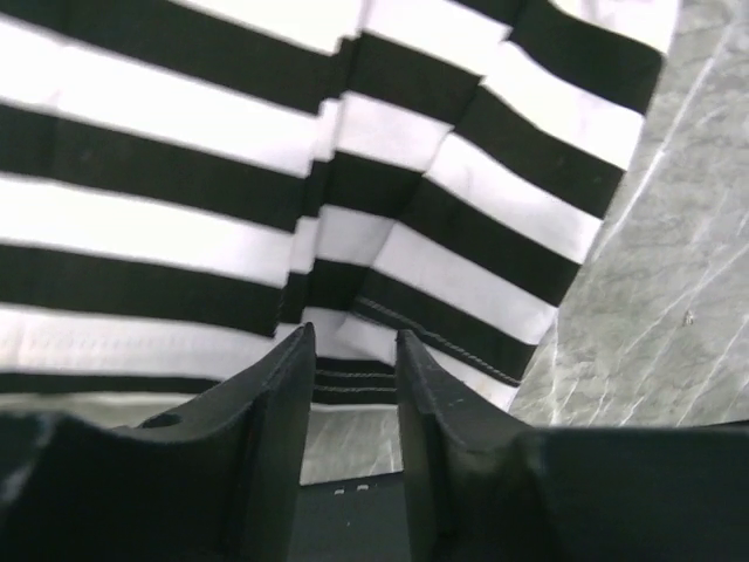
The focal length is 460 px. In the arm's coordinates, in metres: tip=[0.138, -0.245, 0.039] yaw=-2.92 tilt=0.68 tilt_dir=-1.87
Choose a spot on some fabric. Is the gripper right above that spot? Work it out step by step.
Fabric: at (229, 172)
Going straight down, the gripper lands at: (329, 308)
Error right in the image: about -0.033 m
Error up in the image: about 0.050 m
Image right, in the arm's axes = (cos(yaw), sin(yaw)) = (cos(-2.92), sin(-2.92)) = (-0.976, -0.220)
Image up, in the arm's axes = (-sin(yaw), cos(yaw)) = (0.220, -0.976)
Move = error right * image right + error up * image up = -0.033 * (-0.976, -0.220) + 0.050 * (0.220, -0.976) = (0.043, -0.042) m
New position = tip + move = (0.138, -0.245) + (0.043, -0.042) = (0.181, -0.287) m
Length of the move = sqrt(0.043^2 + (-0.042)^2) = 0.060 m
Lined up (within 0.02 m)? 0.060 >= 0.02, so no
